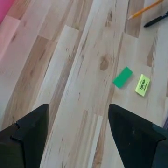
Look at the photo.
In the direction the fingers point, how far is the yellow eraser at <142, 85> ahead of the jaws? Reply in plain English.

About 21.0 cm, forward only.

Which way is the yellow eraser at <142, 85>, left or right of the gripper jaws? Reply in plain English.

Right, judging by the image.

